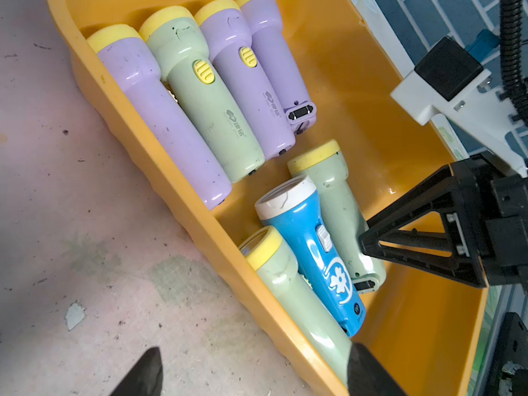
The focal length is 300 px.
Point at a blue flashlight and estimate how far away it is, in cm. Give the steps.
Pixel: (290, 205)
Edges: (277, 187), (362, 302)
Size in the image = √((362 − 277)² + (302 − 187)²) = 143 px
True size ≈ 10.8 cm
Distance = focal length × true size / size in the image = 300 × 10.8 / 143 = 22.7 cm
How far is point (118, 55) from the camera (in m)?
0.182
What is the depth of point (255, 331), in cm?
21.9
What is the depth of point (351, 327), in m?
0.220
